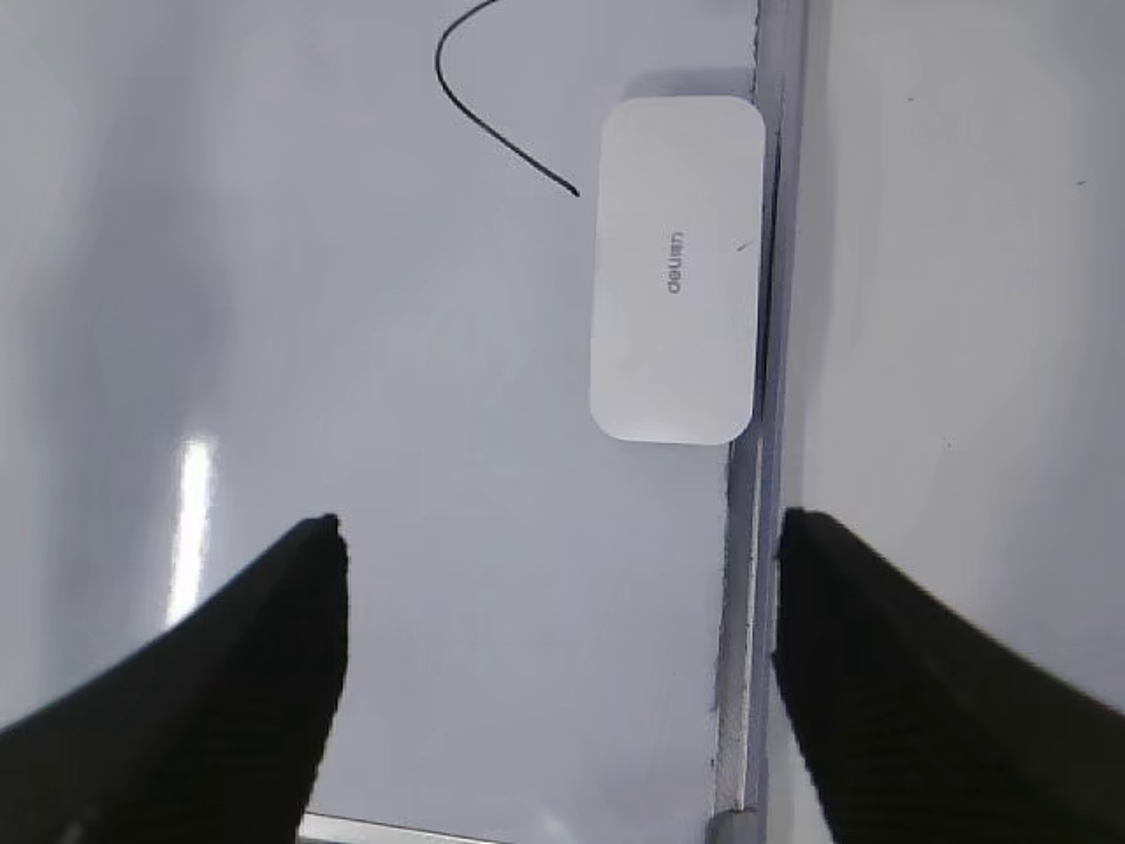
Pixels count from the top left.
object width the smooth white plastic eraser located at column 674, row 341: 6 cm.
